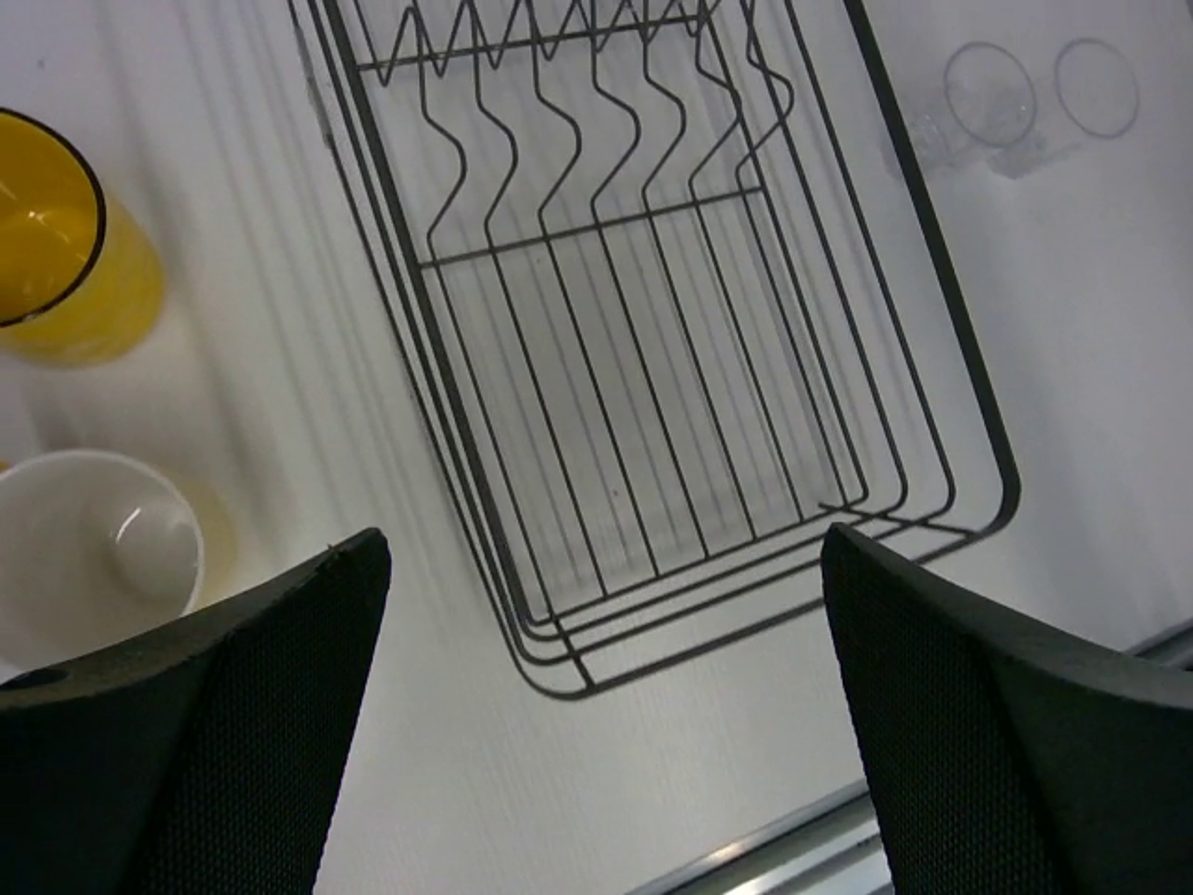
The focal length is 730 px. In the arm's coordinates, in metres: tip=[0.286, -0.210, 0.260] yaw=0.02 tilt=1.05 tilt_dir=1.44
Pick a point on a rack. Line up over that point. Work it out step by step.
Rack: pixel (673, 364)
Where the gripper would land: (486, 553)
Error right in the picture ≈ 0.103 m
Error up in the picture ≈ 0.106 m
Picture right, in the arm's axes = (cos(yaw), sin(yaw)) = (cos(0.02), sin(0.02)) = (1.000, 0.020)
Picture up, in the arm's axes = (-sin(yaw), cos(yaw)) = (-0.020, 1.000)
Move = error right × picture right + error up × picture up = 0.103 × (1.000, 0.020) + 0.106 × (-0.020, 1.000) = (0.101, 0.108) m
New position = tip + move = (0.286, -0.210) + (0.101, 0.108) = (0.387, -0.102) m
Length of the move = √(0.101² + 0.108²) = 0.148 m
Lined up before the move (within 0.02 m)? 0.148 ≥ 0.02, so no
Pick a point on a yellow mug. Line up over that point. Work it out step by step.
Yellow mug: pixel (77, 284)
Where the gripper would land: (486, 553)
Error right in the picture ≈ -0.165 m
Error up in the picture ≈ 0.100 m
Picture right, in the arm's axes = (cos(yaw), sin(yaw)) = (cos(0.02), sin(0.02)) = (1.000, 0.020)
Picture up, in the arm's axes = (-sin(yaw), cos(yaw)) = (-0.020, 1.000)
Move = error right × picture right + error up × picture up = -0.165 × (1.000, 0.020) + 0.100 × (-0.020, 1.000) = (-0.167, 0.097) m
New position = tip + move = (0.286, -0.210) + (-0.167, 0.097) = (0.119, -0.113) m
Length of the move = √((-0.167)² + 0.097²) = 0.193 m
Lined up before the move (within 0.02 m)? 0.193 ≥ 0.02, so no
